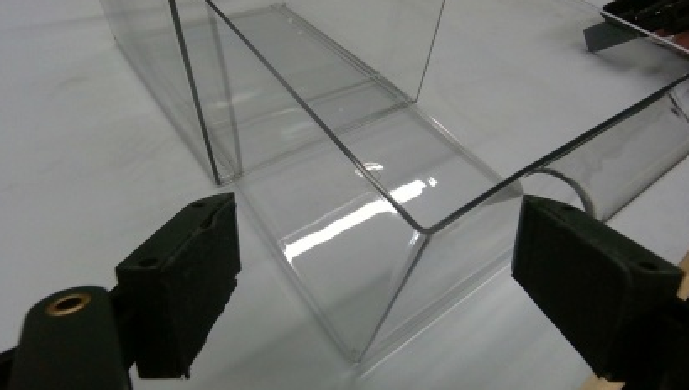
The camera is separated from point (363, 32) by 11.2 in.
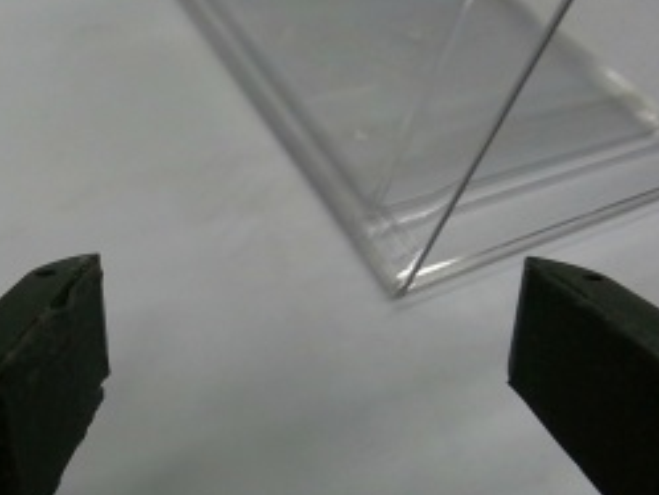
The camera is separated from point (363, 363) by 5.8 in.
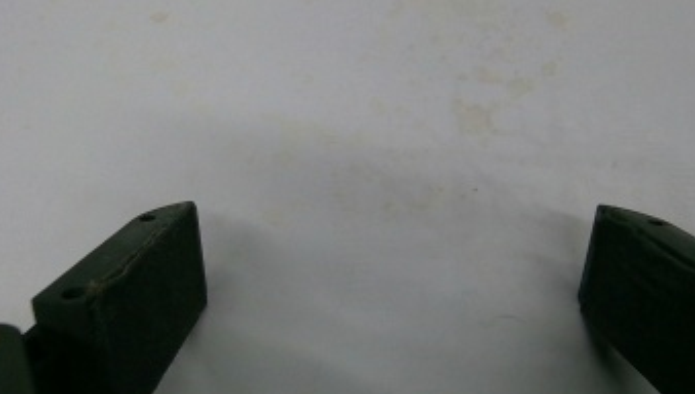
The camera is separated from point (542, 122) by 5.0 in.
